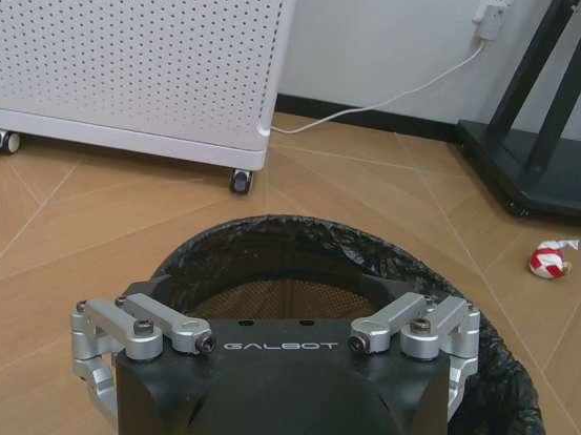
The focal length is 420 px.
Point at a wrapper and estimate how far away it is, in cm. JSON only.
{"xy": [547, 260], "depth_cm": 74.6}
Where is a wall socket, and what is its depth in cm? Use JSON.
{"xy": [496, 1], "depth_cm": 104.9}
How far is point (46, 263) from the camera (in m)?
0.593
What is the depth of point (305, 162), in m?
1.000
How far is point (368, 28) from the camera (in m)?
1.111
